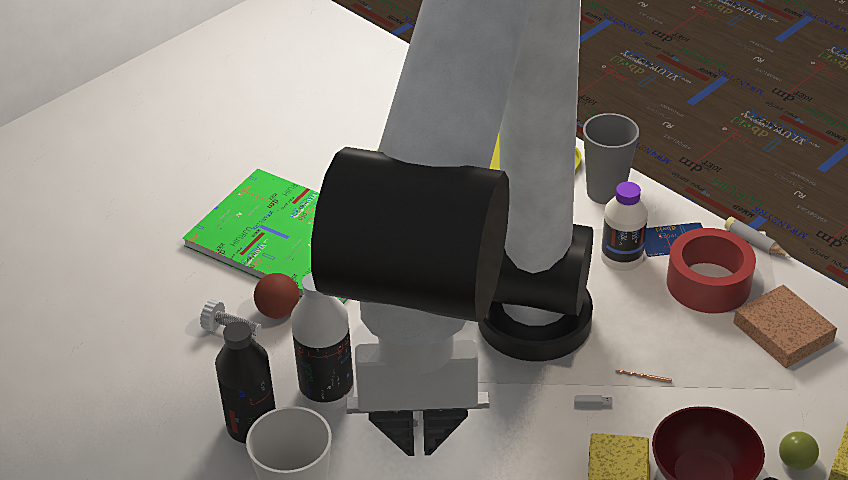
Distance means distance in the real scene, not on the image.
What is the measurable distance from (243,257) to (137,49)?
522mm

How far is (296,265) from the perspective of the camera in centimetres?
177.6

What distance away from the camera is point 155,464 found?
1.562m

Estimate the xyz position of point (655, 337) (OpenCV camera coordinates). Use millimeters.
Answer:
(281, 118, 1688)

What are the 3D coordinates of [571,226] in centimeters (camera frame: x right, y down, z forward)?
(16.7, -1.5, 156.9)

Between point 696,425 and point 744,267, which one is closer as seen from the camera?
point 696,425

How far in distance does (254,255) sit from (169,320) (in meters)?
0.141

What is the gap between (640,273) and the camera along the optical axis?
5.812ft

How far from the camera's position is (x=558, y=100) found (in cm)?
138.9

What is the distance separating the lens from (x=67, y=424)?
1608 mm

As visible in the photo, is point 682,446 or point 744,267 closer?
point 682,446

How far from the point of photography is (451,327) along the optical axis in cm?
99.3

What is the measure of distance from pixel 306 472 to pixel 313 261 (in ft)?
1.750

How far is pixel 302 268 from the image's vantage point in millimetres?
1772

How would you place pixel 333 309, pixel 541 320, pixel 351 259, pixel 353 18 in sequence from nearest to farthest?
pixel 351 259 → pixel 333 309 → pixel 541 320 → pixel 353 18

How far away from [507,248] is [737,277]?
0.306 metres

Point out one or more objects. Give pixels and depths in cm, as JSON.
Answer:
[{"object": "bolt", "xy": [219, 317], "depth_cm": 169.7}, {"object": "plug", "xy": [592, 401], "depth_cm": 160.0}]

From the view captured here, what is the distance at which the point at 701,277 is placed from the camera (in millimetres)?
1695
